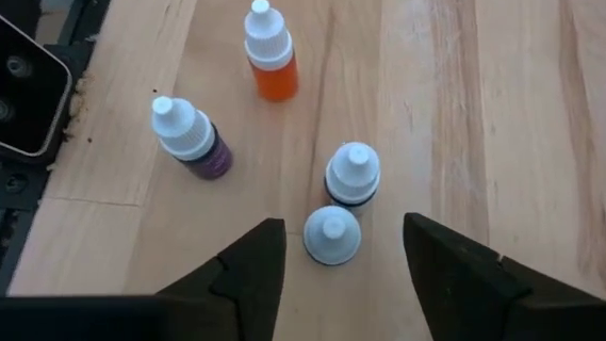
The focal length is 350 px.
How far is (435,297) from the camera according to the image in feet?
0.27

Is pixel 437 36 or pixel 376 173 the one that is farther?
pixel 437 36

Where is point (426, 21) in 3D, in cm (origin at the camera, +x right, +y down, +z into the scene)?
(6.0, -7.3, 16.6)

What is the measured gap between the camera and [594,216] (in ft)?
0.44

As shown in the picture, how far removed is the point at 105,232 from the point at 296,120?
9.1 cm

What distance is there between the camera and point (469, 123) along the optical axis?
14.9 centimetres

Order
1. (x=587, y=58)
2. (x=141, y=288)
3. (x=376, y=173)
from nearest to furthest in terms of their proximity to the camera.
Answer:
(x=376, y=173), (x=141, y=288), (x=587, y=58)

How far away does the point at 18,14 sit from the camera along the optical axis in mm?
139

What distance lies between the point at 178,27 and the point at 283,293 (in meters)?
0.14

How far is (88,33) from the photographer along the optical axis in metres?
0.17

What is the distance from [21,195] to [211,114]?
8.5 cm

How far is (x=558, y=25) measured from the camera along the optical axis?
0.16 meters

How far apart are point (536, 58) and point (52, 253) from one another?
0.744 ft

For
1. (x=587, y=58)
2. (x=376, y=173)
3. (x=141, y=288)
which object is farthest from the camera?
(x=587, y=58)

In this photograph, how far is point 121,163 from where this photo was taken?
0.491 ft

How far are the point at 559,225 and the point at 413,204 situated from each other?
0.191ft

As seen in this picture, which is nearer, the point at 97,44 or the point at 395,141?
the point at 395,141

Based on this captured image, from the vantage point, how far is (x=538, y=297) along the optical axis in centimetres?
5.5

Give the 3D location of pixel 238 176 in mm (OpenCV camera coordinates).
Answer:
(-27, 2, 146)

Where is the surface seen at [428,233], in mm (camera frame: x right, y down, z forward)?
(31, 16, 85)

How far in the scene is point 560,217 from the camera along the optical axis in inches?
5.31

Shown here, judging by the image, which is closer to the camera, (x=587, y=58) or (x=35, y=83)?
(x=35, y=83)

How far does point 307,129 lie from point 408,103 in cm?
4.7
